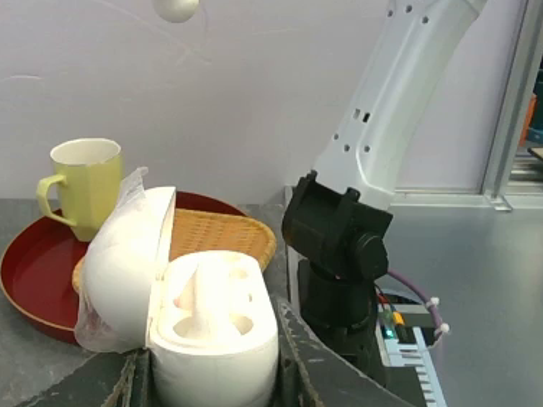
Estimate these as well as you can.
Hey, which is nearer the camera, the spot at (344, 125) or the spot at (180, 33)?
the spot at (344, 125)
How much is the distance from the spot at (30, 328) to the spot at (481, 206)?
61cm
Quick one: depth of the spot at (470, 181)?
84cm
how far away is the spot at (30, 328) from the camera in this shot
54cm
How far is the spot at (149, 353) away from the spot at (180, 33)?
69cm
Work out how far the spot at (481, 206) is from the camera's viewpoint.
81cm
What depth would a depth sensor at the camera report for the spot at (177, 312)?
11cm
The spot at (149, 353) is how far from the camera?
10cm
